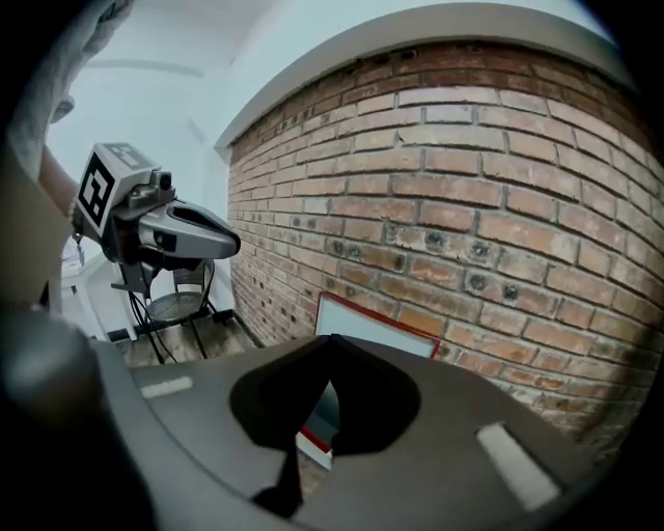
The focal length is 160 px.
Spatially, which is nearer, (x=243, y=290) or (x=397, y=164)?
(x=397, y=164)

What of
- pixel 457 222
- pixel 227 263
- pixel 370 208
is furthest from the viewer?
pixel 227 263

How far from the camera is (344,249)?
1.458 ft

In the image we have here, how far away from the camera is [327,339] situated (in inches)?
4.02

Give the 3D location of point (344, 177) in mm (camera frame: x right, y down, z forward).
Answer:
(36, -231, 410)

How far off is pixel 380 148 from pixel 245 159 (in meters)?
0.874

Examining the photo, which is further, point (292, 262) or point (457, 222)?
point (292, 262)

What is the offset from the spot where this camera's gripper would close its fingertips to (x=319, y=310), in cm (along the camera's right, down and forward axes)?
(-3.9, 12.6, 42.6)

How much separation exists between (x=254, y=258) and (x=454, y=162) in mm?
919

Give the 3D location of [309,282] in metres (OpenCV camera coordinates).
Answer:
(-0.082, 0.083, 0.558)

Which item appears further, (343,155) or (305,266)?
(305,266)

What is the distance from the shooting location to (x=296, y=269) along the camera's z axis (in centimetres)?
59.7

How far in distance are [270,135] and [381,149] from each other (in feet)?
1.977

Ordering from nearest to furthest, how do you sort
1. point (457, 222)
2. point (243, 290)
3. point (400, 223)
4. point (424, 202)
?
point (457, 222), point (424, 202), point (400, 223), point (243, 290)

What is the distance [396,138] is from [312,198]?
0.305 metres

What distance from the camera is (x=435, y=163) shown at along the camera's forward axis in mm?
267

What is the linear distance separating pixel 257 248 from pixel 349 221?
1.870 ft

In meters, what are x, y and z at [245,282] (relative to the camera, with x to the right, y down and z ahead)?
(-0.587, 0.155, 0.973)

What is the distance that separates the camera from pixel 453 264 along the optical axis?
10.96 inches

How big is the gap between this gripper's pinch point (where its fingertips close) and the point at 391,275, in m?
0.305

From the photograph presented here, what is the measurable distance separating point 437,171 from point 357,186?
0.198 m

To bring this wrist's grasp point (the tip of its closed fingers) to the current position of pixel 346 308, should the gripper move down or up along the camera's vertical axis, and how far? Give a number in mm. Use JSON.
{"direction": "down", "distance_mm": 97}

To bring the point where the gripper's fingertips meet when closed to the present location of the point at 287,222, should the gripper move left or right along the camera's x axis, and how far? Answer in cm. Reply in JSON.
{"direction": "left", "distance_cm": 16.7}

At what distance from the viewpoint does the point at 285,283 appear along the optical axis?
65.5 cm

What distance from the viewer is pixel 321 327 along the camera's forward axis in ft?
1.753

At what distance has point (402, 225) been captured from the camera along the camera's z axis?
1.108ft

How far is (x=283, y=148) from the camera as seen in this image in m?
0.558
